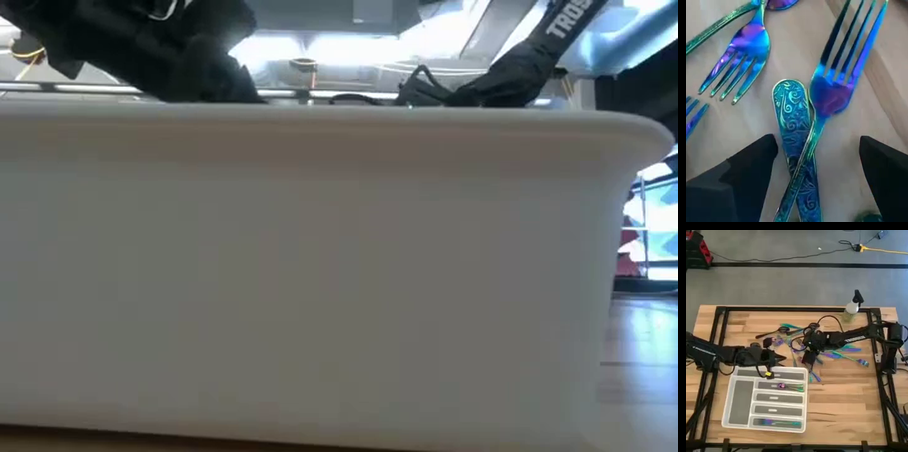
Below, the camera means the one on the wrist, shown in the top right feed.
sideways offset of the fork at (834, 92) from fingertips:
Right 0.008 metres.
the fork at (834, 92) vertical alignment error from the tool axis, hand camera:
Up 0.027 metres.
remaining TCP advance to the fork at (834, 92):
0.005 metres.
